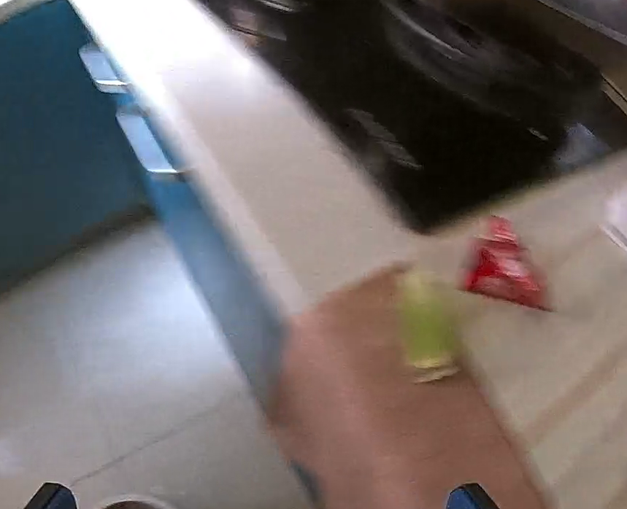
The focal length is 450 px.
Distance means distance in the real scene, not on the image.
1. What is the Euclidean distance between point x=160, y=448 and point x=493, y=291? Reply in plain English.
About 88 cm, straight-line.
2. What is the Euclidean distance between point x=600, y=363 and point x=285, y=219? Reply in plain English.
About 27 cm, straight-line.
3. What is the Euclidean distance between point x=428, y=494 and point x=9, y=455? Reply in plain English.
About 109 cm, straight-line.
